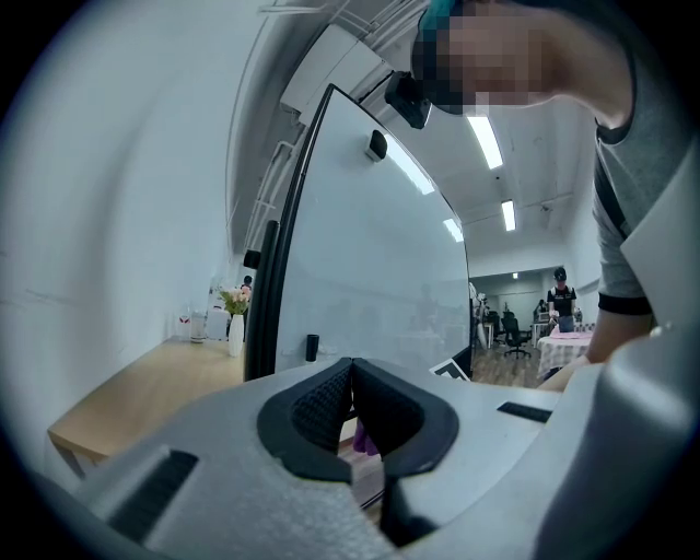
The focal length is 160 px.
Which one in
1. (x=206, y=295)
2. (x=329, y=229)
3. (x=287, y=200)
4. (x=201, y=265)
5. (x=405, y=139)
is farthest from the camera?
(x=405, y=139)

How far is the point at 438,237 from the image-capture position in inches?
25.82

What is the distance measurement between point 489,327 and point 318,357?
5.75m

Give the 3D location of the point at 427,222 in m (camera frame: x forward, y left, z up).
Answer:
(0.594, -0.303, 0.217)

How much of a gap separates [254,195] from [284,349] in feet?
11.45

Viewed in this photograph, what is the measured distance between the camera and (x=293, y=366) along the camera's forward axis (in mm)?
216

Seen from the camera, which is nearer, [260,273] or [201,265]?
[260,273]

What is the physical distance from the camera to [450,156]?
207.2 cm

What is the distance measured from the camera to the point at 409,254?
1.530 feet

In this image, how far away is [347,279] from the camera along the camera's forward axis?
0.30 metres

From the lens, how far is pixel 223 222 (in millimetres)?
1843

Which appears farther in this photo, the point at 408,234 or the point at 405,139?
the point at 405,139

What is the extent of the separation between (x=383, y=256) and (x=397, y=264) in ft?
0.20

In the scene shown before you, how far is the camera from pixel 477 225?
3.80 meters

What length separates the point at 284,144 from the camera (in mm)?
1531

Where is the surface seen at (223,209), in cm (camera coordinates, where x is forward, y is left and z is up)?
(161.2, 150.6, 82.1)

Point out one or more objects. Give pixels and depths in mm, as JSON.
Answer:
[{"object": "board", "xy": [372, 275], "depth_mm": 349}]

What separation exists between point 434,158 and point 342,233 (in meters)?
2.99
